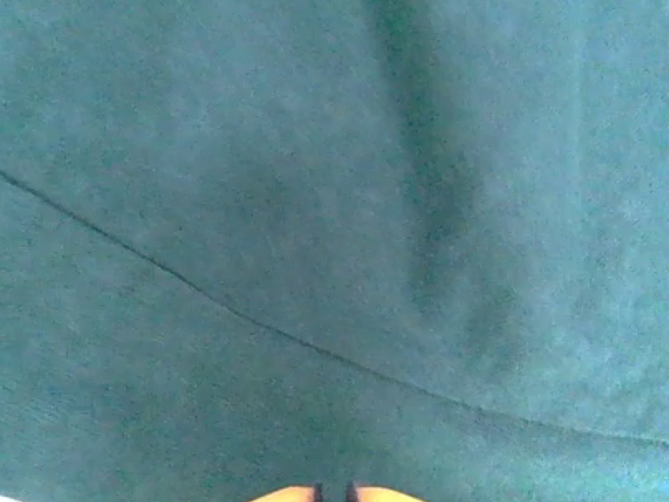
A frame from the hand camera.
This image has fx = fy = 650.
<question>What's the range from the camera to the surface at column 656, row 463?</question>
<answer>The surface at column 656, row 463 is at a depth of 0.157 meters.</answer>
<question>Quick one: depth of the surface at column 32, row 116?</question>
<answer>The depth at the surface at column 32, row 116 is 0.118 meters.</answer>
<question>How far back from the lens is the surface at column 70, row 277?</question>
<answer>The surface at column 70, row 277 lies at roughly 0.123 meters from the camera.</answer>
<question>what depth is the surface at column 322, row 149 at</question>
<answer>The distance between the lens and the surface at column 322, row 149 is 0.129 meters.</answer>
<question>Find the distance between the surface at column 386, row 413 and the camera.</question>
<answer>The surface at column 386, row 413 has a depth from the camera of 0.139 meters.</answer>
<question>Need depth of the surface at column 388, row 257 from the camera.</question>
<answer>The distance from the camera to the surface at column 388, row 257 is 0.135 meters.</answer>
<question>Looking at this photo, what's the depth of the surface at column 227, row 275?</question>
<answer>From where the picture was taken, the surface at column 227, row 275 is about 0.130 meters away.</answer>
